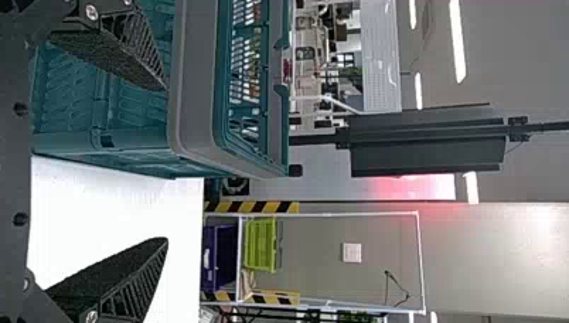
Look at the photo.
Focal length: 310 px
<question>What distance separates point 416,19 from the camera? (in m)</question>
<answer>The range from the camera to point 416,19 is 5.810 meters.</answer>
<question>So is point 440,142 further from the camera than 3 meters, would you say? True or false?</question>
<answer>false</answer>
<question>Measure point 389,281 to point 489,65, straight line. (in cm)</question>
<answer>The real-world distance between point 389,281 and point 489,65 is approximately 291.8 centimeters.</answer>
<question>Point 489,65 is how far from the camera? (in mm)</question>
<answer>The distance from the camera to point 489,65 is 3504 millimeters.</answer>
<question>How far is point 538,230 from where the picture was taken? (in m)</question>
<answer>Relative to the camera, point 538,230 sits at a depth of 1.910 meters.</answer>
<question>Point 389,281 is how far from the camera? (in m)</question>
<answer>From the viewpoint of this photo, point 389,281 is 2.047 meters away.</answer>
